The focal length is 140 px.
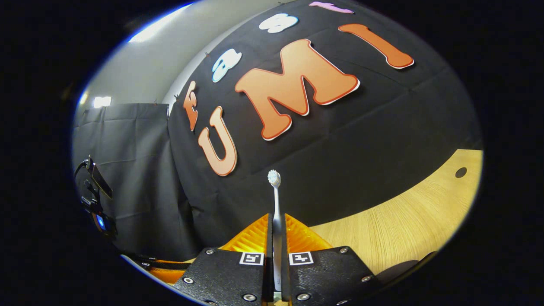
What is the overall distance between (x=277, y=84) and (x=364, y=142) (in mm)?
322

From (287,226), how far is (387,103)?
385 mm

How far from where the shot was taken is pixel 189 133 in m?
0.788

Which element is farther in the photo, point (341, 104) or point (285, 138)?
point (285, 138)

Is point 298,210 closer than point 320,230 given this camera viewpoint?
No

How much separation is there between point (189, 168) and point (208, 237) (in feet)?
1.680

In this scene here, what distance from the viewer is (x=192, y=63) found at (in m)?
0.916

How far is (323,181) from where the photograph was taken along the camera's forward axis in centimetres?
37.3

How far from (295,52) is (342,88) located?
217 mm

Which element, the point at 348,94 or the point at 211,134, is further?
the point at 211,134

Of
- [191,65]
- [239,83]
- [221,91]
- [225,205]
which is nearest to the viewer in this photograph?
[239,83]

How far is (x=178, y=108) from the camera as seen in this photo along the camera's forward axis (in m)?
0.867

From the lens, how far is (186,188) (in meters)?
0.752

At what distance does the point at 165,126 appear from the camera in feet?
2.847

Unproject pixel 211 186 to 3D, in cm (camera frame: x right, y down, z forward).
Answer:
(-32.8, 20.0, 68.4)

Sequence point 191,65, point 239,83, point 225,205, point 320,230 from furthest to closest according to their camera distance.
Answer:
point 191,65 > point 225,205 > point 239,83 > point 320,230

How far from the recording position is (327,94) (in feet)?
1.062

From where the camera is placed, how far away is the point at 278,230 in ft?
0.368

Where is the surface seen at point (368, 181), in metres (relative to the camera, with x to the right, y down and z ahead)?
(0.262, 0.087, 0.303)

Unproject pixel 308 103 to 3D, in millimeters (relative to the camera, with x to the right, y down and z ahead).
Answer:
(102, -159, 359)

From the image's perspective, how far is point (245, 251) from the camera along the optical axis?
0.223ft

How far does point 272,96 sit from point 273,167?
0.869 feet

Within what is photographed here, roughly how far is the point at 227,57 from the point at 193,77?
0.392 metres
